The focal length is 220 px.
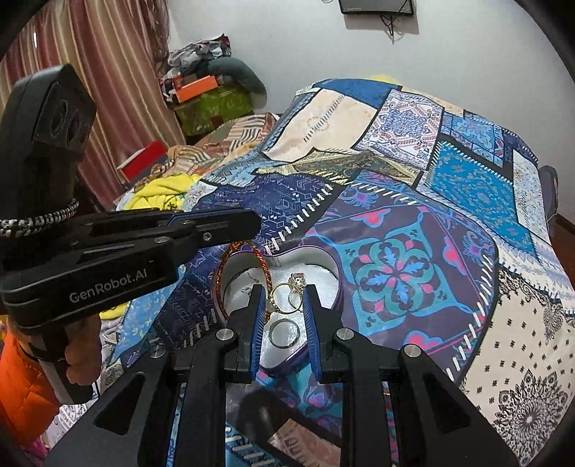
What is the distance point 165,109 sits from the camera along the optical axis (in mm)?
1370

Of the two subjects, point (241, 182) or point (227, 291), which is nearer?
point (227, 291)

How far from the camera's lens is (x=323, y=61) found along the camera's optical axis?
1034mm

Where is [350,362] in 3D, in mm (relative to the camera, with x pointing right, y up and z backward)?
(24, -42, -64)

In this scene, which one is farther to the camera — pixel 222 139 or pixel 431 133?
pixel 222 139

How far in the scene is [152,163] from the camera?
38.96 inches

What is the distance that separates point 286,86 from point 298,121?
45.04 inches

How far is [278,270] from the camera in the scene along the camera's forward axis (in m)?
0.173

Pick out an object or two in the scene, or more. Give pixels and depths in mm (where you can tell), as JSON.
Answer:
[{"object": "gold ring", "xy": [283, 293]}, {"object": "patchwork bedspread", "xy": [467, 187], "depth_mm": 309}, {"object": "heart-shaped tin", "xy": [324, 267], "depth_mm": 162}]

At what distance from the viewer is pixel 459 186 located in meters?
0.312

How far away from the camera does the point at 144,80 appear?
1167mm

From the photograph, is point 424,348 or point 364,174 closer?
point 424,348

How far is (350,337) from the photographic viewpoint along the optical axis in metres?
0.075

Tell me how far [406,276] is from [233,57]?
186.9cm

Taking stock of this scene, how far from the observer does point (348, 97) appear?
49.0 cm

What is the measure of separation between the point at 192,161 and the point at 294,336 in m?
0.825

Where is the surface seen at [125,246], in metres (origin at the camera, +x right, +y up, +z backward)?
(-0.058, -0.003, -0.069)

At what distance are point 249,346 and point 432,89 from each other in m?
1.407
